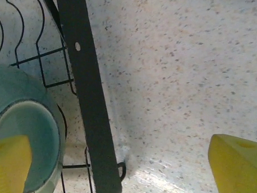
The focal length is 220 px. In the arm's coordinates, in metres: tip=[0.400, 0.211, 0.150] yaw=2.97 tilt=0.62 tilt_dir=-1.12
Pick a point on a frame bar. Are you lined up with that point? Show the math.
Frame bar: at (76, 39)
Spot straight below the gripper: (171, 102)
Gap right in the image ≈ -0.072 m
Gap up in the image ≈ 0.060 m
Image right, in the arm's axes = (cos(yaw), sin(yaw)) = (cos(2.97), sin(2.97)) = (-0.985, 0.171)
Image up, in the arm's axes = (-sin(yaw), cos(yaw)) = (-0.171, -0.985)
Move = gap right × image right + gap up × image up = -0.072 × (-0.985, 0.171) + 0.060 × (-0.171, -0.985) = (0.061, -0.071) m
New position = tip + move = (0.400, 0.211) + (0.061, -0.071) = (0.461, 0.140) m
Length of the move = √(0.061² + (-0.071)²) = 0.094 m
Lined up (within 0.02 m)? 0.094 ≥ 0.02, so no
